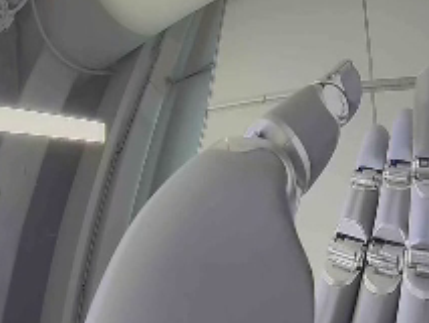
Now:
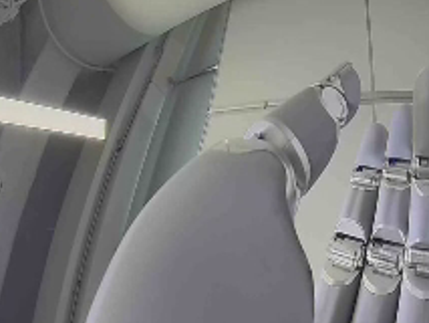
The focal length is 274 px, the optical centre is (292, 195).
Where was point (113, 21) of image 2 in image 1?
[109, 23]
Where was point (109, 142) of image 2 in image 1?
[109, 145]
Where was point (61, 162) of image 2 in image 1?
[61, 168]
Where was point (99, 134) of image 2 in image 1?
[99, 137]
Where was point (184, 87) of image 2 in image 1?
[182, 86]
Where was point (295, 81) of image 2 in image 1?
[293, 73]
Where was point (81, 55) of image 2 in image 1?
[78, 60]
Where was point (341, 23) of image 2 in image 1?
[337, 12]
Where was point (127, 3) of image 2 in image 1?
[122, 4]
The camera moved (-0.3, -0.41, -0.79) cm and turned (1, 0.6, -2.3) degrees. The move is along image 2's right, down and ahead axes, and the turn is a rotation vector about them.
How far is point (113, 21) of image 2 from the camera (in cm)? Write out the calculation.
In image 1: (109, 23)
Lens distortion: too large to triangulate
Depth by eye ≈ 140.5 cm
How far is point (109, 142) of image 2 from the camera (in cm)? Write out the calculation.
In image 1: (109, 145)
Lens distortion: too large to triangulate
Depth by eye ≈ 162.5 cm
